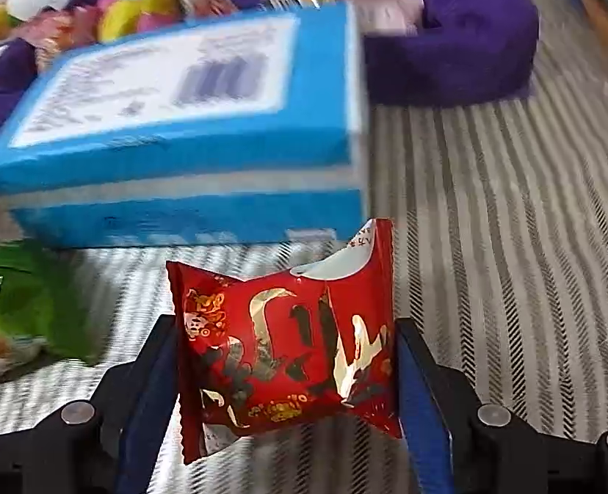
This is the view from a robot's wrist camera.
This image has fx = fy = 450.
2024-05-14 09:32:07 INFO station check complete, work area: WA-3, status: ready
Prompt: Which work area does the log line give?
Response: WA-3

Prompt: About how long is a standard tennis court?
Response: A standard tennis court is about 23.8 metres long.

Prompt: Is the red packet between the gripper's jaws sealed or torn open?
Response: It looks sealed.

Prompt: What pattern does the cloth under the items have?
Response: The cloth has a pattern of grey and off-white stripes.

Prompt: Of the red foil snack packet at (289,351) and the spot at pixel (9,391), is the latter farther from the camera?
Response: yep

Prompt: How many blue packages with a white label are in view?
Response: There is one blue package with a white label.

